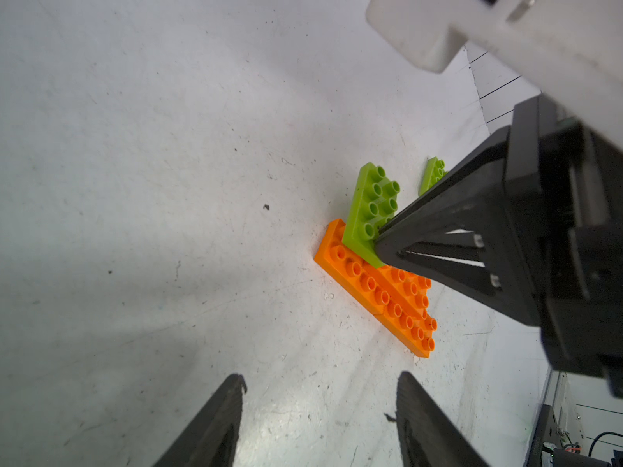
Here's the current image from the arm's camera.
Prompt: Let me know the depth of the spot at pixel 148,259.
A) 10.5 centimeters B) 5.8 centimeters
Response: A) 10.5 centimeters

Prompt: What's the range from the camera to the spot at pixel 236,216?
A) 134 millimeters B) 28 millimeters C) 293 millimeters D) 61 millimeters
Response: A) 134 millimeters

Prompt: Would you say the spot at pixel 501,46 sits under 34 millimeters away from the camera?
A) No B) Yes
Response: A) No

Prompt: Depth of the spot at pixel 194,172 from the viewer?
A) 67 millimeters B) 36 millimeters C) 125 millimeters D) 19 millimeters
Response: C) 125 millimeters

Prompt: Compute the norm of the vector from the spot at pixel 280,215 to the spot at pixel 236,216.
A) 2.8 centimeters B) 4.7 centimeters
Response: A) 2.8 centimeters

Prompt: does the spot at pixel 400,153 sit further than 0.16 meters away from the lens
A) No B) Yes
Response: B) Yes

